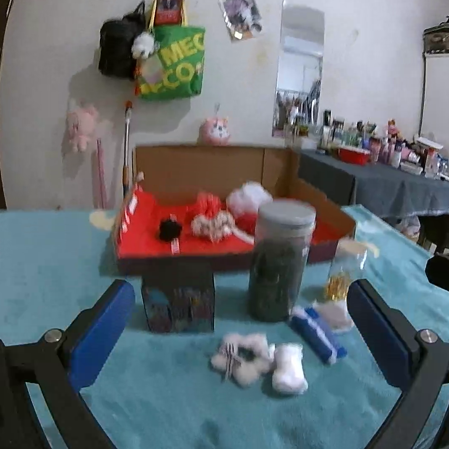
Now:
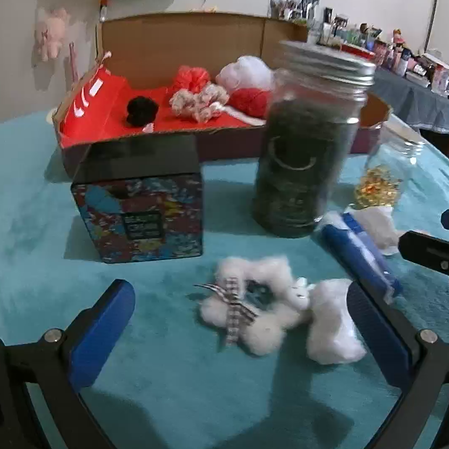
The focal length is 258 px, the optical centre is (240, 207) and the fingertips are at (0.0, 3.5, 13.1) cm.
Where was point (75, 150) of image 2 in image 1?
[127, 259]
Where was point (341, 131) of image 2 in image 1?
[297, 258]
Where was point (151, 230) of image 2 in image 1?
[184, 315]
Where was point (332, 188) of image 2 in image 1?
[296, 292]
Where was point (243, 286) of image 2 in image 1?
[236, 349]
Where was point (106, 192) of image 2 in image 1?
[161, 294]
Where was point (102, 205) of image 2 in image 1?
[157, 300]
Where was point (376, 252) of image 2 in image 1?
[328, 331]
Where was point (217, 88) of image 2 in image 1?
[226, 215]
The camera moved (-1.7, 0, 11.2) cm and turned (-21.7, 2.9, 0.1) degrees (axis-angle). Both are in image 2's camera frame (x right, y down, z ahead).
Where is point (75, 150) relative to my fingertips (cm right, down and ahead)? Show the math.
Match in image 1: (127, 259)
Lens distortion: too large to triangulate
Depth ≈ 18.4 cm
Right of the camera ≈ -14.0 cm
Down from the camera ≈ -4.9 cm
Offset = (right, down, depth) − fingertips = (-14.0, -4.9, 18.4) − (0.0, 3.5, 13.1) = (-14.0, -8.4, 5.3) cm
Would closing now pinch that exact spot? no
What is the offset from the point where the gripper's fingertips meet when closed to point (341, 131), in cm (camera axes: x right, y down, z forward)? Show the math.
Match in image 1: (297, 258)
Lens distortion: too large to triangulate
Depth ≈ 13.2 cm
Right of the camera ≈ 5.7 cm
Down from the camera ≈ -4.3 cm
Offset = (right, down, depth) − fingertips = (5.7, -4.3, 13.2) − (0.0, 3.5, 13.1) = (5.7, -7.8, 0.1) cm
Would closing now pinch that exact spot? no
